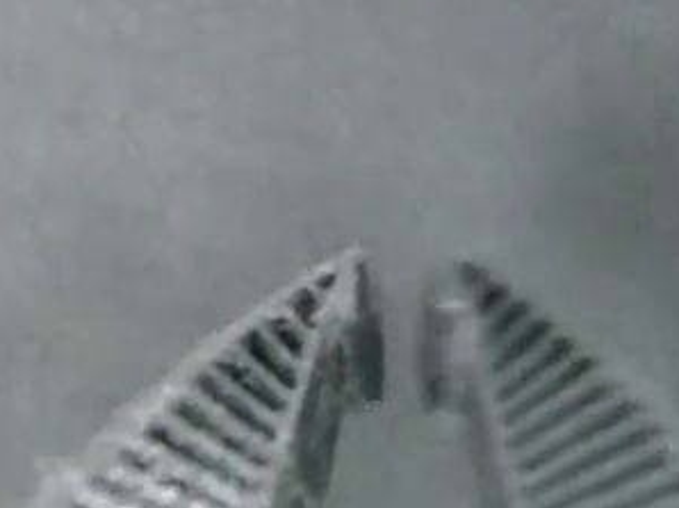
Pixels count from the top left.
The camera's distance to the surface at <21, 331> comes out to 19 cm.
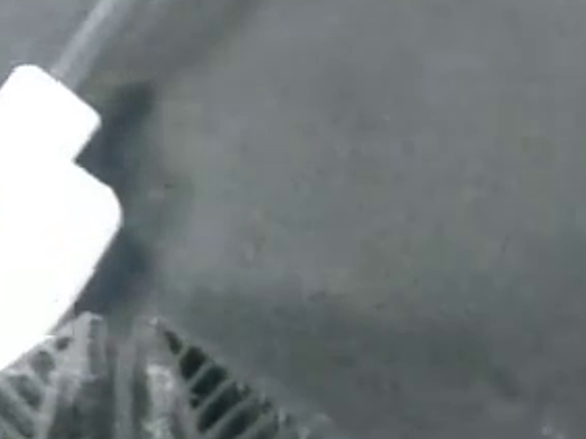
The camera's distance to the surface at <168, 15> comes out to 14 cm.
